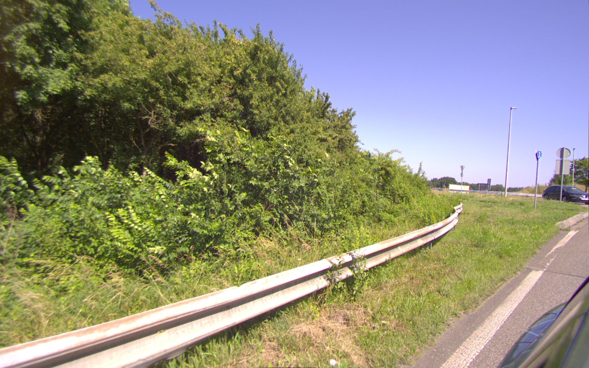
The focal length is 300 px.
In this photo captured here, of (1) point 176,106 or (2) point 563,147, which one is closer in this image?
(1) point 176,106

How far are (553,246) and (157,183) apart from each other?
906 cm

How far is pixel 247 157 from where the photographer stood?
7649mm

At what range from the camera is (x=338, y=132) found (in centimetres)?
2138

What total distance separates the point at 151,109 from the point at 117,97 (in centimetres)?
78

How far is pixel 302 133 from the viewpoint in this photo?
10.9 metres

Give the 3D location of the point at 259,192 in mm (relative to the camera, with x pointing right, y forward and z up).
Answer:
(-781, 7517, -278)

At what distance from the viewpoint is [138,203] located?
5.86 meters

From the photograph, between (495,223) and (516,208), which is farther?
(516,208)

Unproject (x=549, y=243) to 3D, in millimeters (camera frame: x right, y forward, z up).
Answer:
(6419, 7539, -1495)

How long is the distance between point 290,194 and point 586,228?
10289mm

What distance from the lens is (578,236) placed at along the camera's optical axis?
8405 millimetres

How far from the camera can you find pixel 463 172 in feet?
121

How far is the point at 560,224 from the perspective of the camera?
9986mm

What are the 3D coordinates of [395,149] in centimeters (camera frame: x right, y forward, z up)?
(905, 2616, 255)

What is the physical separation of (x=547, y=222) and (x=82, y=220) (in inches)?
527

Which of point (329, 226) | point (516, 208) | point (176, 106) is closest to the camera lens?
point (176, 106)

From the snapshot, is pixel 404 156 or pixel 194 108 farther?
pixel 404 156

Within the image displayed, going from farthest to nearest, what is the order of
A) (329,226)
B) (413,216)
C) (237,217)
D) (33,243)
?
(413,216) → (329,226) → (237,217) → (33,243)

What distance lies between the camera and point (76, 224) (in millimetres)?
4885

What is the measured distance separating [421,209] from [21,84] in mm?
12965

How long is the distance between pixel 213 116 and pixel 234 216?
160 inches

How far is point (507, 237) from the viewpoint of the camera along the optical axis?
25.7 ft
